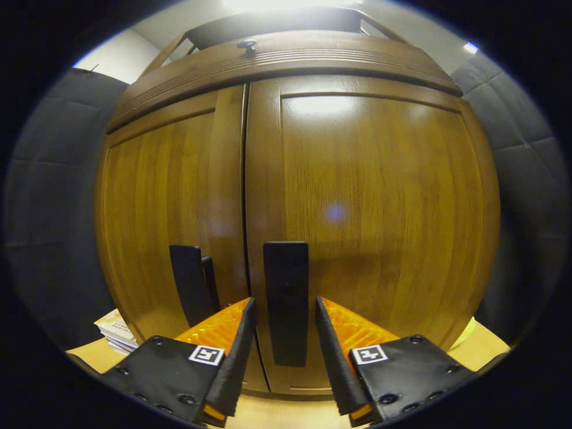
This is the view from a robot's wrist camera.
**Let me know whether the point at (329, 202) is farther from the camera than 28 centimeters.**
No.

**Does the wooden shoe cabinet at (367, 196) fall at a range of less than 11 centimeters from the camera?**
No.

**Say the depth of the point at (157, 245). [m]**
0.174 meters.

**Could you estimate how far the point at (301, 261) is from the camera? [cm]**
13.0 centimeters.

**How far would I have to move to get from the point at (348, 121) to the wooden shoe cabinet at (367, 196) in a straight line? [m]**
0.074 meters.

